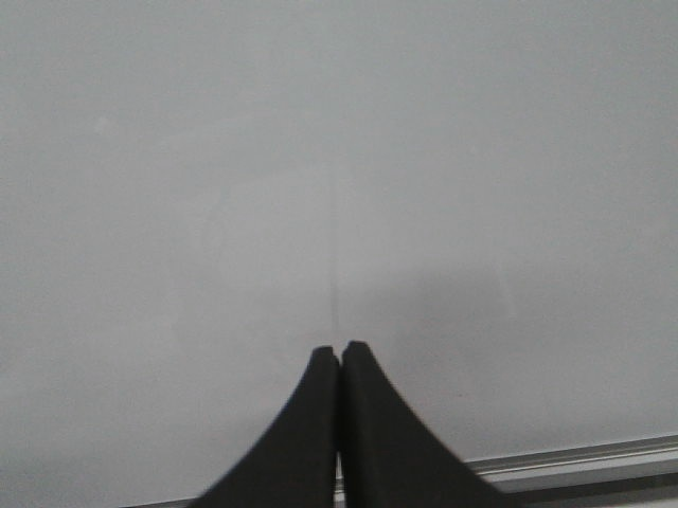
Can you tell how far the whiteboard located at (477,158) is from the camera? (Unit: cm) Tell me briefly.
=> Somewhere near 19.6 centimetres.
Which is further into the scene, the surface at (389,399) or the surface at (496,348)? Answer in a sentence.
=> The surface at (496,348) is more distant.
Say the depth of the surface at (353,135). (Unit: cm) Tell me briefly.
=> Depth: 19.4 centimetres.
Less than 50 centimetres between the lens and the surface at (422,205)?
=> Yes
Would you say the rail located at (593,461) lies more than 10 centimetres from where the camera is?
=> Yes
